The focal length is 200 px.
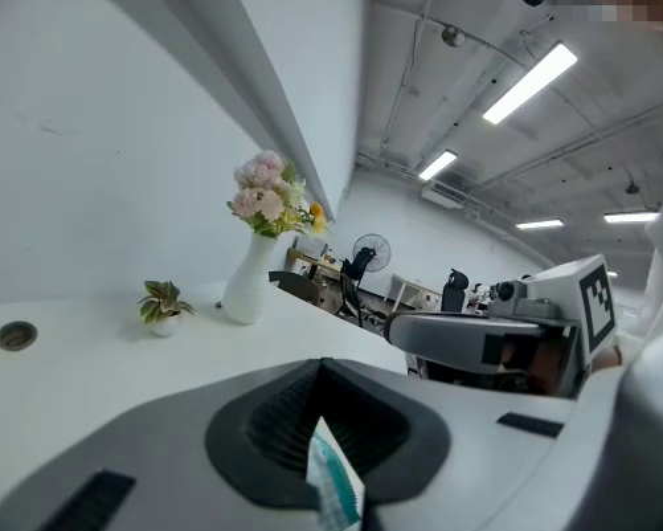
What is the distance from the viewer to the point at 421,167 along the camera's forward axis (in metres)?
3.80

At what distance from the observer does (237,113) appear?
61.4 cm

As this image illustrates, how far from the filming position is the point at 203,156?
1.839ft

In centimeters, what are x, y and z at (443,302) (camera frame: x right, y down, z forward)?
(98.4, 32.3, 162.3)

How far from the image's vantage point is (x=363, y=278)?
16.343 feet

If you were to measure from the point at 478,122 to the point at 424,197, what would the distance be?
104.39 inches

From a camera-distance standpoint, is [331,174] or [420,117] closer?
[331,174]

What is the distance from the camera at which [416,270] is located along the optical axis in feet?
15.82

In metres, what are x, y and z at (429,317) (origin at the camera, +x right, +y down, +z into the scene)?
(0.062, 0.032, 0.118)

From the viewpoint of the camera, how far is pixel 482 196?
4.01 metres

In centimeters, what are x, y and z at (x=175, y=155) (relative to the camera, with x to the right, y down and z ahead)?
(-45.9, -32.9, 44.9)

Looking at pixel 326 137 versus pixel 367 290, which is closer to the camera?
pixel 326 137

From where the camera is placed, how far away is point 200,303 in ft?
1.34

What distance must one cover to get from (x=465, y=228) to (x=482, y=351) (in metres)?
5.85

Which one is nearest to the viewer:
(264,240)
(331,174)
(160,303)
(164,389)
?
(164,389)

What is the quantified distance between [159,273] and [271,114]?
0.84m

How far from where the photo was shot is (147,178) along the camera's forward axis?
39.0 centimetres

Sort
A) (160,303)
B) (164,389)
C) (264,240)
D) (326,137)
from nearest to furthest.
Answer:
(164,389) < (160,303) < (264,240) < (326,137)

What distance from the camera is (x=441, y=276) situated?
4758 millimetres

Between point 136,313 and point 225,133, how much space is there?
68.3 centimetres

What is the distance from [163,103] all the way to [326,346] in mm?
756

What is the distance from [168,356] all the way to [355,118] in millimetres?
3067

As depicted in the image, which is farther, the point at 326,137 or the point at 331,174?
the point at 331,174
